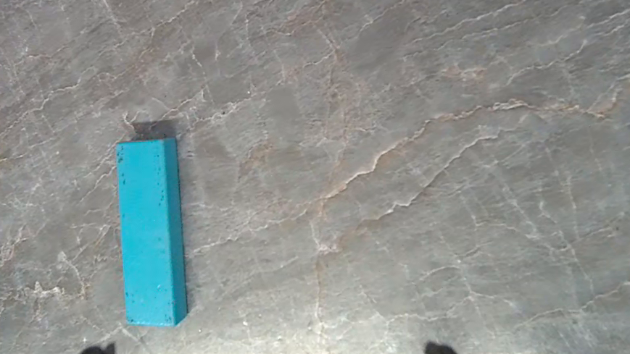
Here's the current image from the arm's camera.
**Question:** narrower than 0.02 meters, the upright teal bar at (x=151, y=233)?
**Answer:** nope

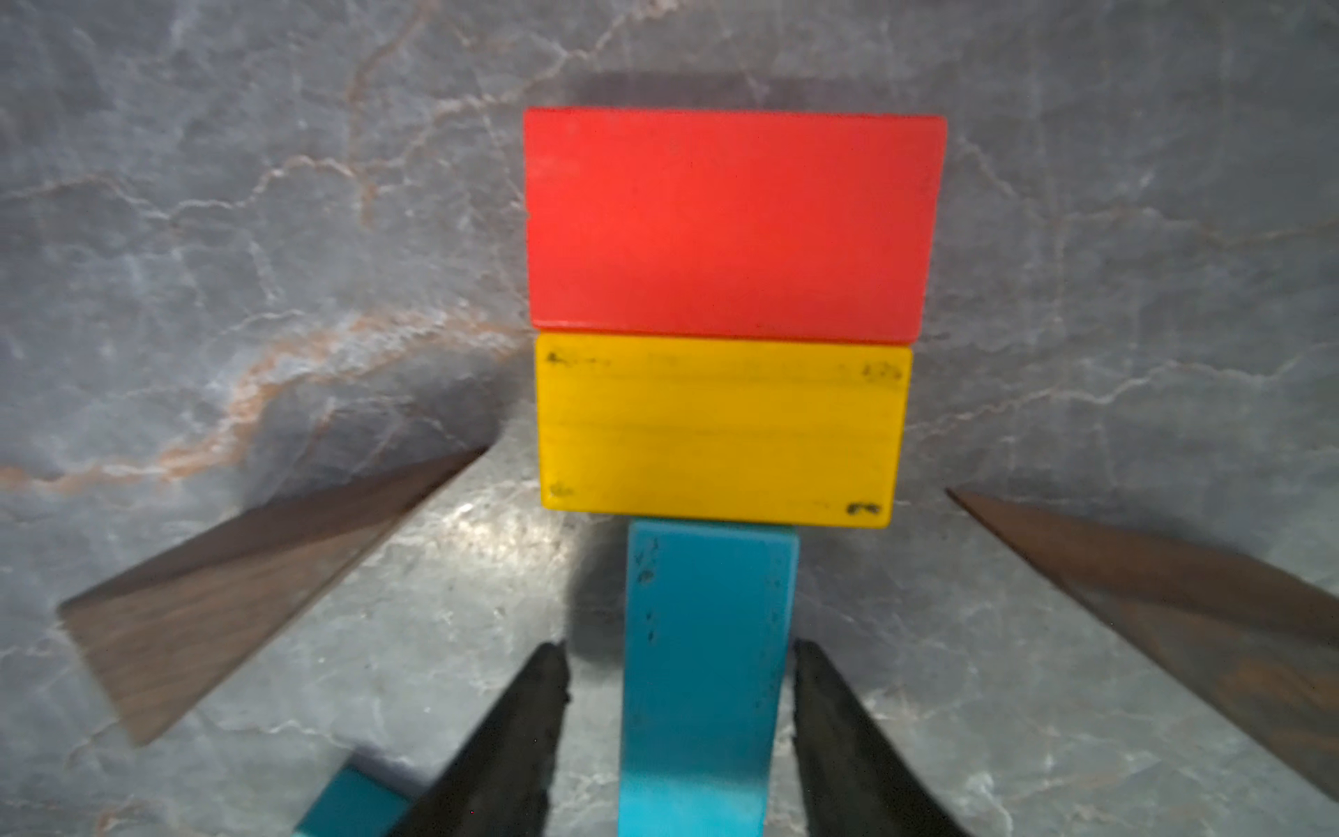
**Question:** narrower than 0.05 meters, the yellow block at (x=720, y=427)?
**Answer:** yep

